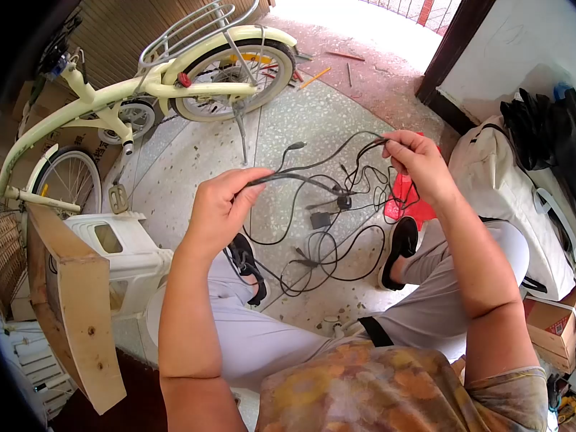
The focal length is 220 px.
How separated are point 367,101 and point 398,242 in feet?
1.65

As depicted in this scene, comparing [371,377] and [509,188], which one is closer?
[371,377]

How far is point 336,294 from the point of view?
63.9cm

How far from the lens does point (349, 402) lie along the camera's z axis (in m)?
0.16

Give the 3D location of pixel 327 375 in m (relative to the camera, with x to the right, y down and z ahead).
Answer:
(0.042, 0.194, 0.216)

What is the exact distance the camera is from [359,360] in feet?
0.80

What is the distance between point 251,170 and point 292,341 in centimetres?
29.5

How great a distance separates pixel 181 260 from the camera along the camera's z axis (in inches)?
8.66

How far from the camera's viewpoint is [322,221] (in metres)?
0.66

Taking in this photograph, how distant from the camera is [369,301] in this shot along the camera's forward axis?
2.030 ft

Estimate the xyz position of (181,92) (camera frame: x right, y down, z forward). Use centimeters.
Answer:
(-25.7, -28.6, 41.5)

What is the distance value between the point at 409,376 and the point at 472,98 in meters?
0.80

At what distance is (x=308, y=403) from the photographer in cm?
17.5

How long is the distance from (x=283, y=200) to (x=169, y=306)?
523mm

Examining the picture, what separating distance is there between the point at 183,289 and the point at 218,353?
104 millimetres

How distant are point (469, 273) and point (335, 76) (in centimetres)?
80.1

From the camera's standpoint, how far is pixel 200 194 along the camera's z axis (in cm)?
22.1

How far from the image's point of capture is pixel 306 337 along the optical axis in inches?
14.42

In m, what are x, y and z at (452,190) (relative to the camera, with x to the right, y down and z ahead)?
(0.193, -0.033, 0.208)
